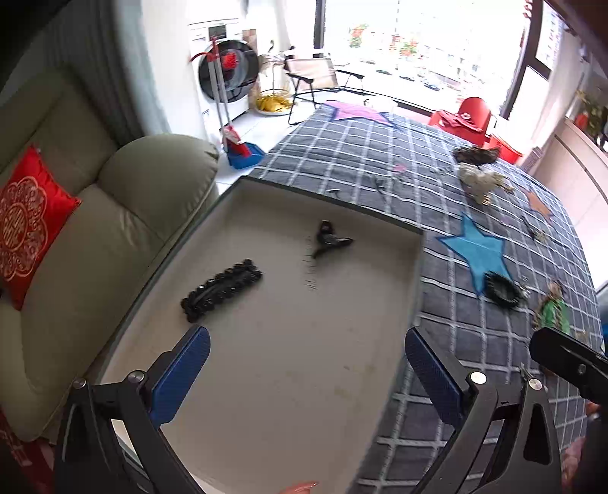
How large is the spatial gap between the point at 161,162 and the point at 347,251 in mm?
459

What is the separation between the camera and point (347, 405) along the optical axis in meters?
0.15

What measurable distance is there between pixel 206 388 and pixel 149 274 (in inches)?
14.04

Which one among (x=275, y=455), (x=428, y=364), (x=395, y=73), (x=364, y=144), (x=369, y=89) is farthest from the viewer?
(x=369, y=89)

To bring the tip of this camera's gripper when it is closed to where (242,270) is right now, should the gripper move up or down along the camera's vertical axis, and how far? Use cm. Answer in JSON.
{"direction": "up", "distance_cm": 2.5}

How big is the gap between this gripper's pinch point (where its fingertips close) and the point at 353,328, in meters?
0.07

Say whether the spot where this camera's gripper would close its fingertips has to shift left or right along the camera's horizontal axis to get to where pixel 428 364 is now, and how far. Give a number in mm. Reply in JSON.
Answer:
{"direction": "right", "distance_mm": 51}

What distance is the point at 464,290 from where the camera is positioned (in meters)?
0.21

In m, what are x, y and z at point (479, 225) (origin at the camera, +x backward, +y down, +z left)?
(-0.267, -0.049, -0.247)

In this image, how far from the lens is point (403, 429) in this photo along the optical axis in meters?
0.14

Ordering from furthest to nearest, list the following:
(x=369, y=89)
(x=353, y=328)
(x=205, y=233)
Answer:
(x=369, y=89) > (x=205, y=233) > (x=353, y=328)

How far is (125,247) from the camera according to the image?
1.151 feet

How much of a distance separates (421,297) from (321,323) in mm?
103

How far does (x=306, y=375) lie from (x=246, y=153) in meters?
1.24

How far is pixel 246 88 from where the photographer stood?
1.37m

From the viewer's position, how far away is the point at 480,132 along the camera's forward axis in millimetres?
1146

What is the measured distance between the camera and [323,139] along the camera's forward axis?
1.202ft

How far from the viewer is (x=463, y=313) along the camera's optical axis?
197mm

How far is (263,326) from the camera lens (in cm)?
18.7

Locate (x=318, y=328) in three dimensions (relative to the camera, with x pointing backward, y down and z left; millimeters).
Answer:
(-187, 56, -10)

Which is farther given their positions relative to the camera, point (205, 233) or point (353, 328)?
point (205, 233)

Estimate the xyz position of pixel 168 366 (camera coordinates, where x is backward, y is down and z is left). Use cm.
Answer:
(-7.1, 4.0, 5.2)

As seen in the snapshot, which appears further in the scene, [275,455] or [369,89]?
[369,89]

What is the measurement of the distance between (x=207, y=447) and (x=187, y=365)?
115 mm

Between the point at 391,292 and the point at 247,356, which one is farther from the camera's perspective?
the point at 391,292

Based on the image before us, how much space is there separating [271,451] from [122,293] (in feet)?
1.34

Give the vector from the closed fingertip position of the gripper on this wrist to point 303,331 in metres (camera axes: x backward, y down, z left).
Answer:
(-0.055, 0.023, 0.002)
